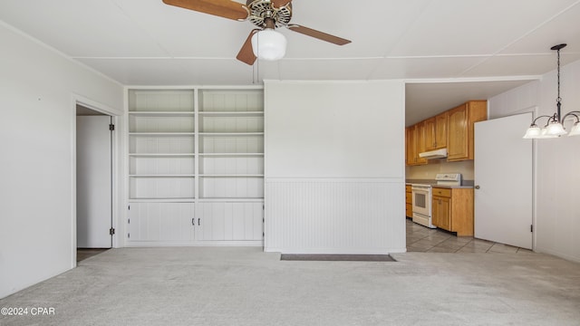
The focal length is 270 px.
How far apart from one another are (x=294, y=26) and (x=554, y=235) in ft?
13.5

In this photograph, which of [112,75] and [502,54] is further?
[112,75]

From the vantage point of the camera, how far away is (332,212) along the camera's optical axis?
12.1ft

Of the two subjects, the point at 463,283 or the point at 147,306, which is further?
the point at 463,283

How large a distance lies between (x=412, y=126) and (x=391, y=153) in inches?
140

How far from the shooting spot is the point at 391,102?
3.68 meters

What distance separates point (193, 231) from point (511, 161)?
4.74 m

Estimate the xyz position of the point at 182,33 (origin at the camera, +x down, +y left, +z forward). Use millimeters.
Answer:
(-1180, 981, 2461)

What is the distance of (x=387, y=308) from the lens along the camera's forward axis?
6.89ft

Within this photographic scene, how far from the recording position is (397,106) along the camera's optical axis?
12.1 ft

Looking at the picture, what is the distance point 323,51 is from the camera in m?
2.79

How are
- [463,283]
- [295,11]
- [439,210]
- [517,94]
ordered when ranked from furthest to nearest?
[439,210] > [517,94] > [463,283] > [295,11]

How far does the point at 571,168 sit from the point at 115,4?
4.93 meters

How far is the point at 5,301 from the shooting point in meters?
2.21

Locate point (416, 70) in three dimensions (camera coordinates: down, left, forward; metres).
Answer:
(-1.15, -1.56, 3.33)

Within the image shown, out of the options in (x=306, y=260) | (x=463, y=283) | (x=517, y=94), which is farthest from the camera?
(x=517, y=94)

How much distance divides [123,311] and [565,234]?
15.6ft

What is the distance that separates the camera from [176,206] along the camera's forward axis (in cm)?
395

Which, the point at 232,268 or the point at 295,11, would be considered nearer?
the point at 295,11

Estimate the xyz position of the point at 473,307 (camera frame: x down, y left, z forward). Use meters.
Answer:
(1.13, -1.44, 2.11)

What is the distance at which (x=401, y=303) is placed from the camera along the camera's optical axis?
217 cm

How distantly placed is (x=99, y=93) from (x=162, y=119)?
898 mm

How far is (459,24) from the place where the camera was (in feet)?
7.55
